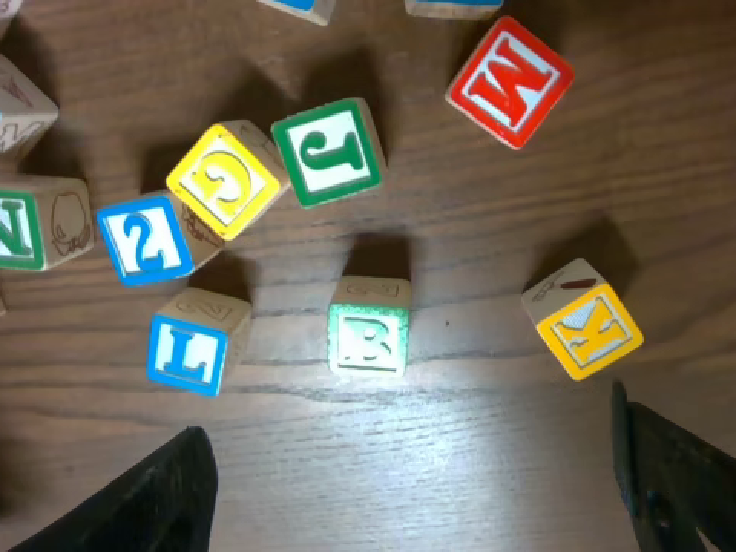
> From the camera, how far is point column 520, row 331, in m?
0.215 m
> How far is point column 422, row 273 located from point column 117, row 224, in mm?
118 mm
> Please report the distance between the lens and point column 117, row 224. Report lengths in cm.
18.5 cm
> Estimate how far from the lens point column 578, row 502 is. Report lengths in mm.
242 mm
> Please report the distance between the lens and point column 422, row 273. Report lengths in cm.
21.0 cm
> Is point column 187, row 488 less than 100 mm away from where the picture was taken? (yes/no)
yes
